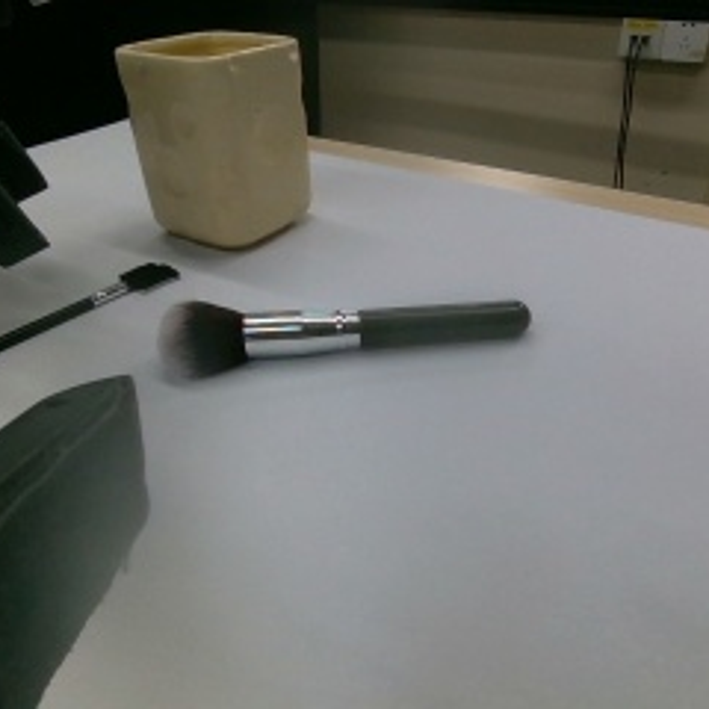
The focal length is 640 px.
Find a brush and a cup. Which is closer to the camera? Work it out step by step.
Brush: at (214, 338), depth ≈ 27.7 cm
Cup: at (214, 81), depth ≈ 32.7 cm
Depths: 27.7 < 32.7
Answer: brush
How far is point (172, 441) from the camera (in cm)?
24.5
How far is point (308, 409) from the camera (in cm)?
26.0
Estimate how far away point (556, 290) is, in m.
0.335
